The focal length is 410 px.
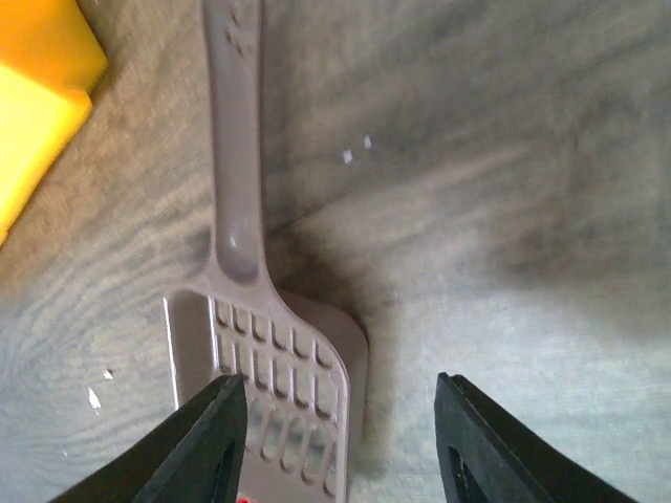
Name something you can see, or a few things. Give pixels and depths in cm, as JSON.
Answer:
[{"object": "table", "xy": [472, 293], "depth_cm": 11.9}]

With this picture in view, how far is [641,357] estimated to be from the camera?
0.10 m

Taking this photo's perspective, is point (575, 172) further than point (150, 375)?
No

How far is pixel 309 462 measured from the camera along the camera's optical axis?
183mm

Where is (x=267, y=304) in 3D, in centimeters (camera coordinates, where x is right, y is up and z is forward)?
(-2.2, -1.8, 13.7)

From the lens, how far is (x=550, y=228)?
103 mm

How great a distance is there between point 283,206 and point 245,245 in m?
0.02

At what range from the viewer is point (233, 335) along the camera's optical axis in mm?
184

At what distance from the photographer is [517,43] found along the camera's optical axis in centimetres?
9.5

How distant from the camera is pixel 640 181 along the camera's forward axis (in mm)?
91

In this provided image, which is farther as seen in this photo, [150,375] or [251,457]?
[150,375]

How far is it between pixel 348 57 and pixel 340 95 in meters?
0.01

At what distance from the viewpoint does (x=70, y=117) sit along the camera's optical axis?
0.15 m

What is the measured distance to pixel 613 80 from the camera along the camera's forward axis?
0.09 meters

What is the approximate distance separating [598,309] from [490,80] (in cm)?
6.4

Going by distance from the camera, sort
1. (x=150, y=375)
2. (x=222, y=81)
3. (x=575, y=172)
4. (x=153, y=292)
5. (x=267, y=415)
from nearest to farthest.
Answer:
1. (x=575, y=172)
2. (x=222, y=81)
3. (x=267, y=415)
4. (x=153, y=292)
5. (x=150, y=375)

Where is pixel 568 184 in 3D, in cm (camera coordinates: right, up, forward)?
(5.7, 1.6, 9.8)

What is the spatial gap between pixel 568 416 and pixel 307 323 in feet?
0.26
